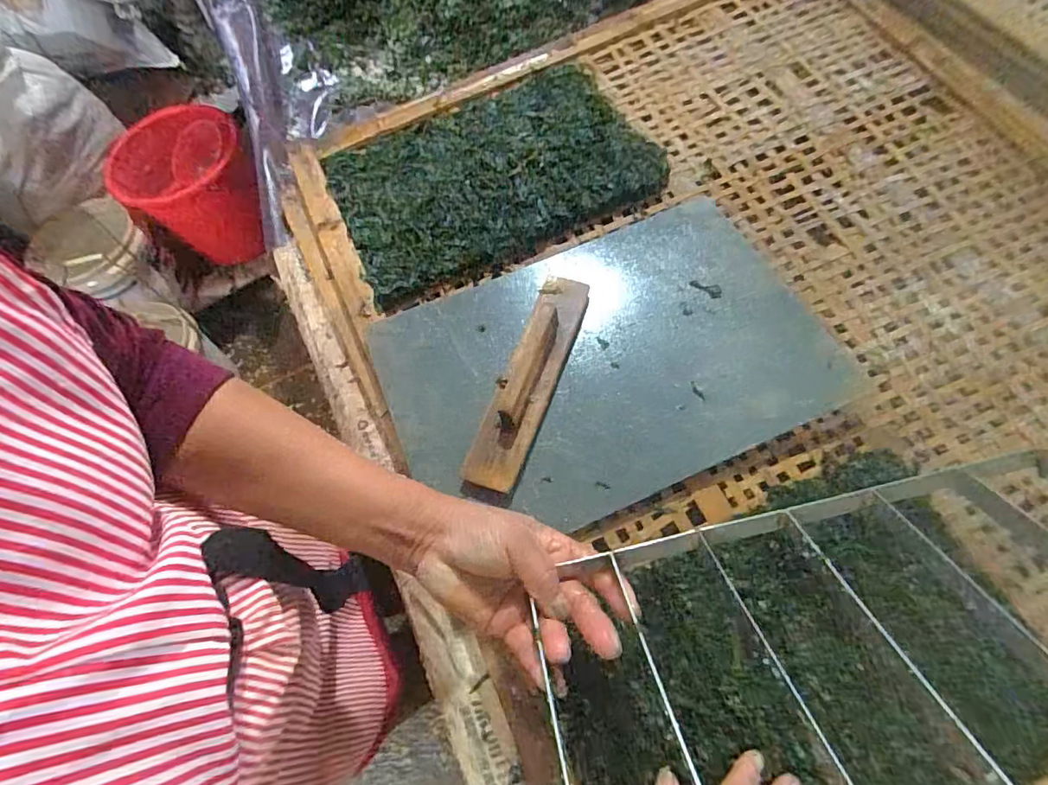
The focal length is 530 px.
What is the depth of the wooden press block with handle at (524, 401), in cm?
49.0
